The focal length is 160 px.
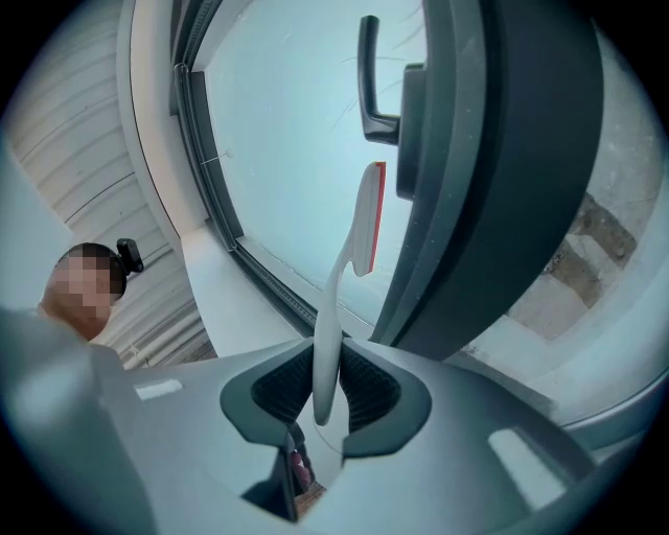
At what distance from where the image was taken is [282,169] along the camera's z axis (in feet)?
0.912

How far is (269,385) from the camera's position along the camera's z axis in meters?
0.057

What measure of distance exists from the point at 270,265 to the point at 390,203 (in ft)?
1.603

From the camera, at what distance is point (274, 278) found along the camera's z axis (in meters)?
0.510

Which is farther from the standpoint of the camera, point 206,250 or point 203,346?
point 203,346

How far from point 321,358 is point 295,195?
288 mm

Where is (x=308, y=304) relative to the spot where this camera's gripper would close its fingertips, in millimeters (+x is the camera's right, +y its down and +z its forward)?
(-66, 68, 321)

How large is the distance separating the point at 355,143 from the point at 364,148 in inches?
0.53

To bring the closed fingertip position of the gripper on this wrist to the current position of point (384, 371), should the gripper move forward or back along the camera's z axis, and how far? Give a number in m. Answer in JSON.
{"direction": "back", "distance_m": 0.044}

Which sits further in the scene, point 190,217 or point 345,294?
point 190,217

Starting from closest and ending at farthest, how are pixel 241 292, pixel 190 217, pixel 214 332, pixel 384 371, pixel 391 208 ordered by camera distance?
pixel 384 371
pixel 391 208
pixel 214 332
pixel 241 292
pixel 190 217

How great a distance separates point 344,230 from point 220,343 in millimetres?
515

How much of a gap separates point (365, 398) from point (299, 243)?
1.158 feet

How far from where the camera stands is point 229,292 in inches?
22.21

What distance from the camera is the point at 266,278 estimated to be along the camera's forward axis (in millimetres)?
514

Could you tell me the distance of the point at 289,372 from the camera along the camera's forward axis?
70mm

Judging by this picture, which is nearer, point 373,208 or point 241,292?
point 373,208

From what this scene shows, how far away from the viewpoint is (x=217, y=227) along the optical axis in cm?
60.2

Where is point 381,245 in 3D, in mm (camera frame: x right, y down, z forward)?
(64, -22, 216)

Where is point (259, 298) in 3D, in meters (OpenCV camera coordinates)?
(-0.279, 0.138, 0.548)

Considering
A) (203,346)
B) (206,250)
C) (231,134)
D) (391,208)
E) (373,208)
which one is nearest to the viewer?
(373,208)

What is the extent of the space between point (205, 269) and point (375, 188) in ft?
2.894

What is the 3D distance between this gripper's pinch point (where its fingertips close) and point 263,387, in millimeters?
57

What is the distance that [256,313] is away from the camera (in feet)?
1.628

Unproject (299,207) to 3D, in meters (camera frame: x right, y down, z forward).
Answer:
(-0.072, -0.108, 0.305)

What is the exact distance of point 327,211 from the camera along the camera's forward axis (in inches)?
10.10

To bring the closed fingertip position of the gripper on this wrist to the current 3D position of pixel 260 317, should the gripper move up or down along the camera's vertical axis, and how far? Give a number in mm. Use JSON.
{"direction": "down", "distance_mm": 136}
